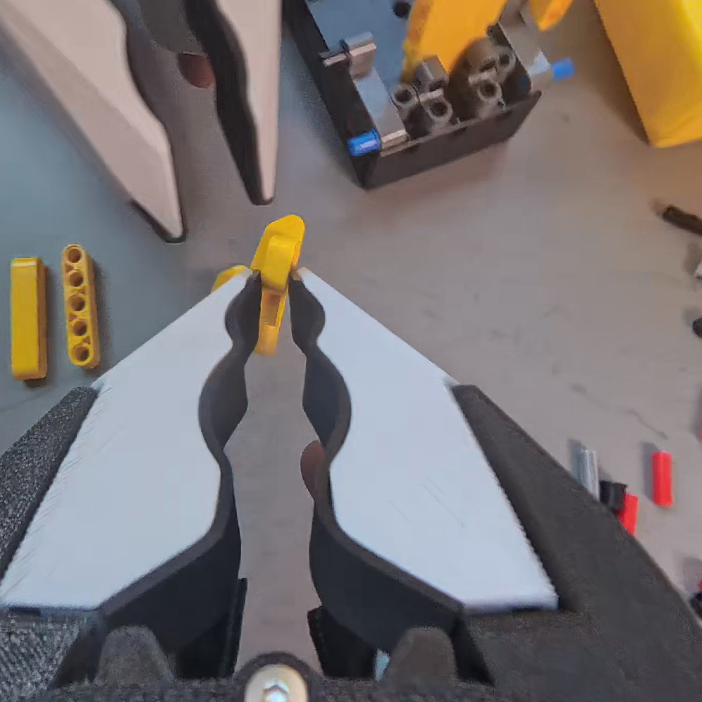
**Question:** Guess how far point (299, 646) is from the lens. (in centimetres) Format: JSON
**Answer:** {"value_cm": 16.8}

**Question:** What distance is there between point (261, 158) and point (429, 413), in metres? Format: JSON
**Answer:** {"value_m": 0.090}

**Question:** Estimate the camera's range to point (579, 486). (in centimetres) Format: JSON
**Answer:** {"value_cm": 8.3}

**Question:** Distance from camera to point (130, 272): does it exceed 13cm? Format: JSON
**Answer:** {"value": true}

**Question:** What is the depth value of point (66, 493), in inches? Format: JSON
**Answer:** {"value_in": 2.9}

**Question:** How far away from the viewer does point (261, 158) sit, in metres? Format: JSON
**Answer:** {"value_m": 0.148}

